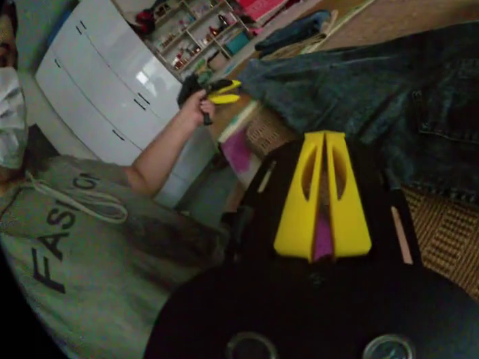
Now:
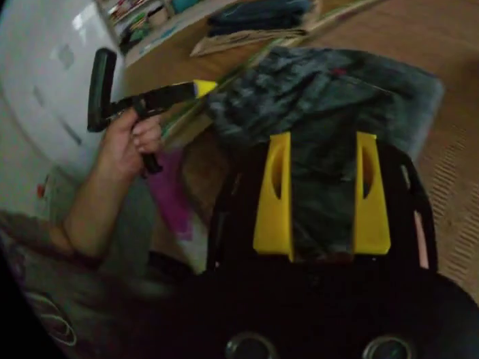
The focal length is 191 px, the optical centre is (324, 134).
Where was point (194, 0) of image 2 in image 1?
[245, 40]
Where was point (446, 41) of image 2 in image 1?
[438, 14]
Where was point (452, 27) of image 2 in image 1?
out of view
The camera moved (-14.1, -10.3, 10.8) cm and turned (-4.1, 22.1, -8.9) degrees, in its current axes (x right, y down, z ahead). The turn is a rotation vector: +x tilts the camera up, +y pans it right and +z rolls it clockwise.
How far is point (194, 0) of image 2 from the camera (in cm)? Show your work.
Match in image 1: (245, 40)
Lens distortion: too large to triangulate
Depth ≈ 175.0 cm
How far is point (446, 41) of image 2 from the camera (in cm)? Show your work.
Match in image 1: (438, 14)
Lens distortion: too large to triangulate
Depth ≈ 46.6 cm
